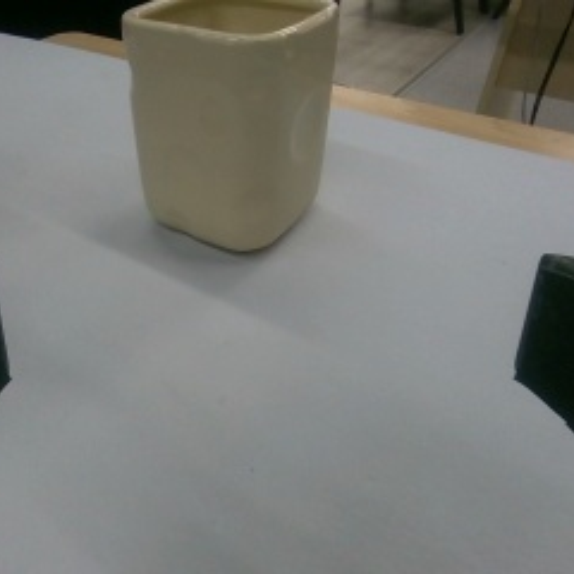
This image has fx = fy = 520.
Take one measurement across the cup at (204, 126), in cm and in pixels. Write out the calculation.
Real size: about 9.5 cm
Opposite edges: (135, 126), (326, 126)
Size in the image = 326 - 135 = 191 px
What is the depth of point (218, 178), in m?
0.241
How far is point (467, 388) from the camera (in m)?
0.206
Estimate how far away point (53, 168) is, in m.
0.349
